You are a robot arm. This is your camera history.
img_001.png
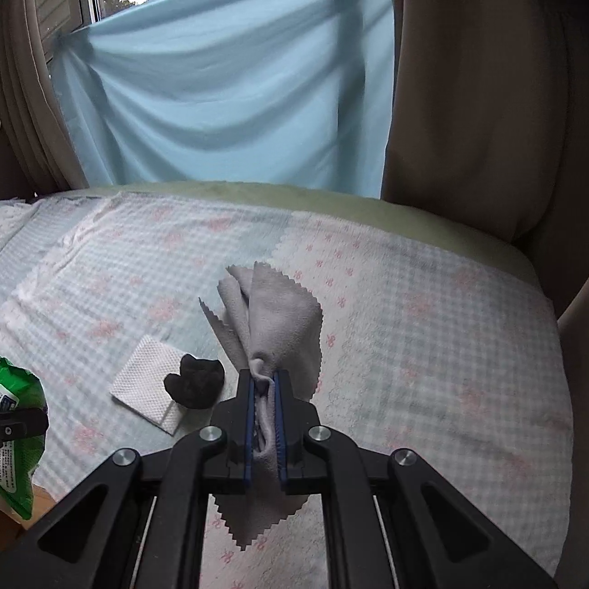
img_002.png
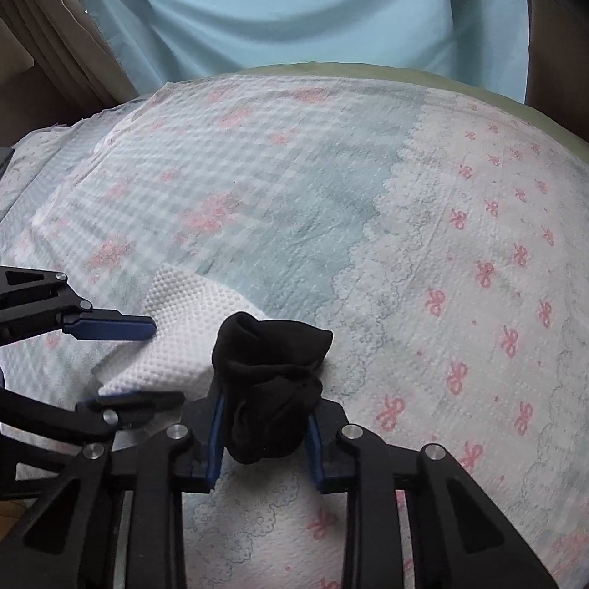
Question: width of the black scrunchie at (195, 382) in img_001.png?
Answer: I'd estimate 2.5 inches.

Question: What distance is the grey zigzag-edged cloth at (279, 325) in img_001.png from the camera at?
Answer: About 5.4 inches.

